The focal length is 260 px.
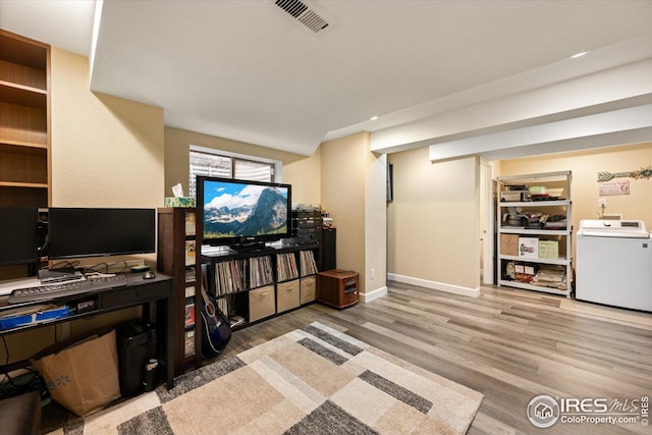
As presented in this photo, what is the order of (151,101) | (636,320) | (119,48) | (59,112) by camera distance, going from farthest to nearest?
(636,320)
(151,101)
(59,112)
(119,48)

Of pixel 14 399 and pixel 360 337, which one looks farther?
pixel 360 337

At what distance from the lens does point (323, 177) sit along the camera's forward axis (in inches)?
163

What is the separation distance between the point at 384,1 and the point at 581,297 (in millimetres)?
4582

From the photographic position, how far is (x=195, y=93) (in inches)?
84.9

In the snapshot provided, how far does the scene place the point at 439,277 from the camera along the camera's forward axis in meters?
4.15

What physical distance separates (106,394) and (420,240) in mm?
4126

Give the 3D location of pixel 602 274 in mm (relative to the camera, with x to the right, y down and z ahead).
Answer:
(3708, 765, 3436)

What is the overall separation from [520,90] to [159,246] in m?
3.58

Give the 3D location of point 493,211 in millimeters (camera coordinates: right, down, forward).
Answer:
(2973, -108, 4547)

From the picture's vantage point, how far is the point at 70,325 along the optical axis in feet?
6.38

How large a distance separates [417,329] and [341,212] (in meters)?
1.84

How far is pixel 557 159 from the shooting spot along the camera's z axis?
482 cm

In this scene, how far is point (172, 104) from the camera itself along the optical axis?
91.1 inches

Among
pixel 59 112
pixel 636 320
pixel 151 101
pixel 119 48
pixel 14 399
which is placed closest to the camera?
pixel 14 399

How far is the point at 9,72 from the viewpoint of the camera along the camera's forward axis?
6.24ft

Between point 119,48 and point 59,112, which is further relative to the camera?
point 59,112

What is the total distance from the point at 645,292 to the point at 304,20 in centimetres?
487

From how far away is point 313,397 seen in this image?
174 cm

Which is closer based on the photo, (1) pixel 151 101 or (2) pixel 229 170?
(1) pixel 151 101

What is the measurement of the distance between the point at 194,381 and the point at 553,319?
3.84 m

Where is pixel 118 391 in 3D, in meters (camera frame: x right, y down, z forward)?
(-1.38, 1.16, 1.71)

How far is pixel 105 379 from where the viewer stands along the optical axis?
1.65 metres
